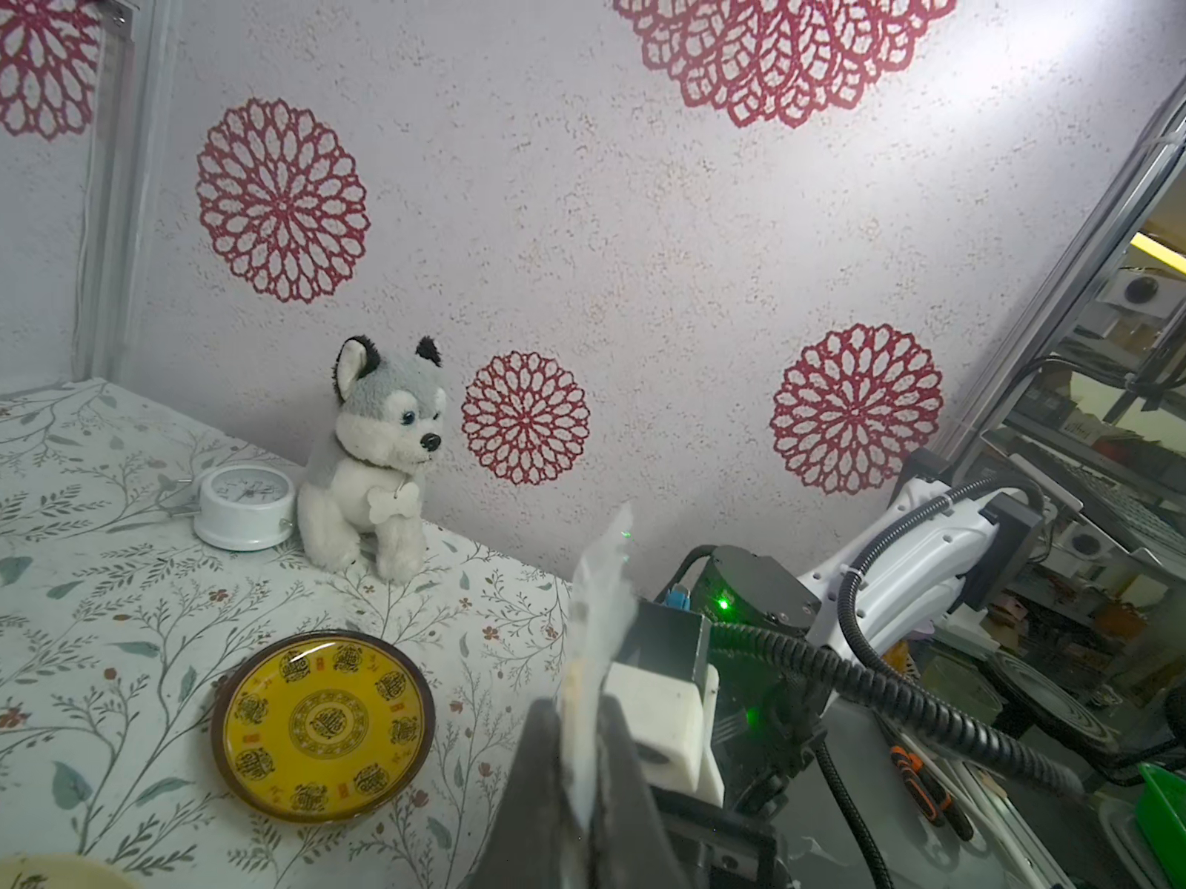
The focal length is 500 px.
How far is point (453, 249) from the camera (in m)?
0.616
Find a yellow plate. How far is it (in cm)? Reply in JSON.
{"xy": [321, 724], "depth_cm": 38.5}
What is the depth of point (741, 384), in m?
0.636
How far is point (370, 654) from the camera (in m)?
0.448
